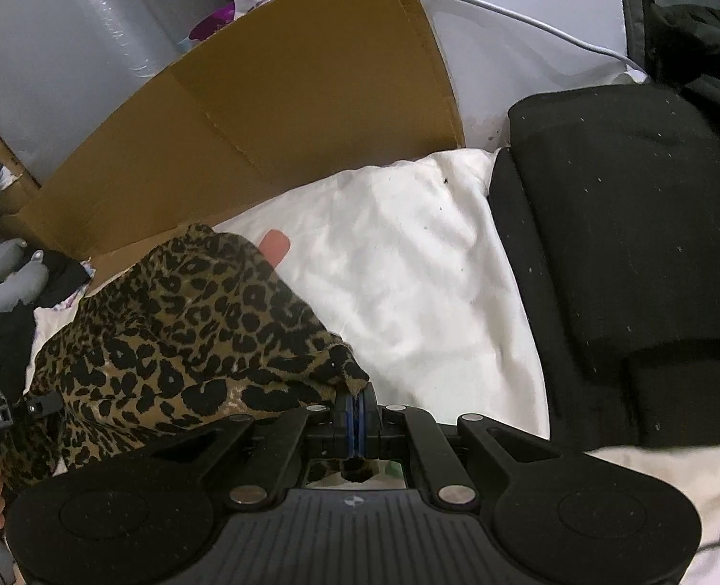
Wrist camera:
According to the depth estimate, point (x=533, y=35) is 24 centimetres from the camera.
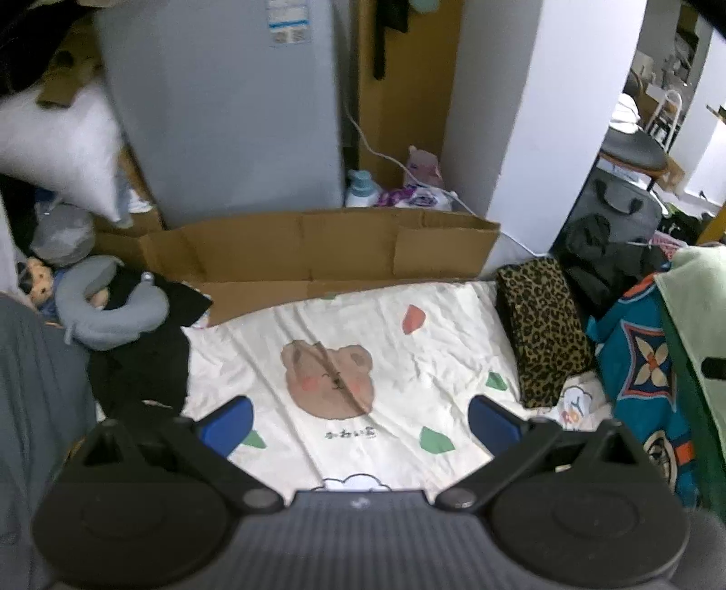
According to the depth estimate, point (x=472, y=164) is 70 centimetres from the camera.
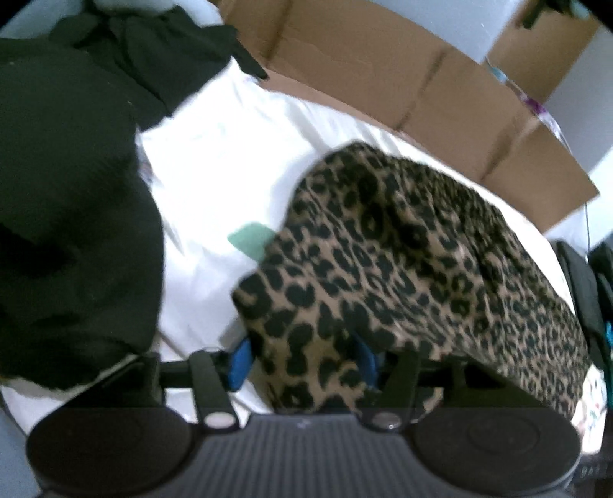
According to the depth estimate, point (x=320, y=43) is 42 centimetres from the camera.
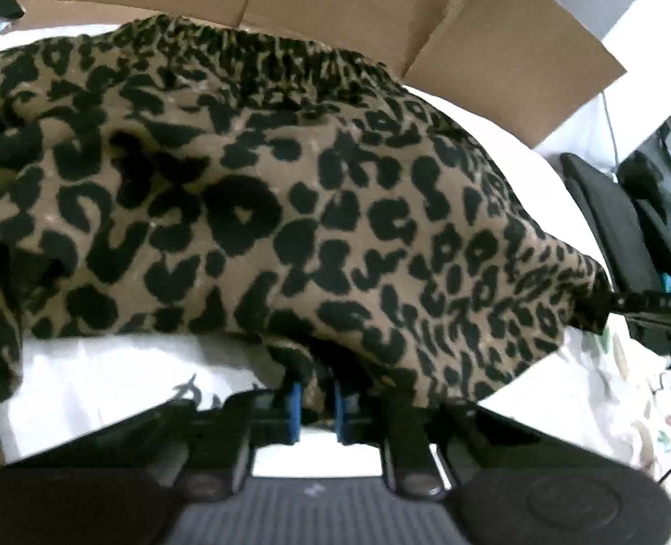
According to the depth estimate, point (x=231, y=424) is 8 centimetres from the camera.
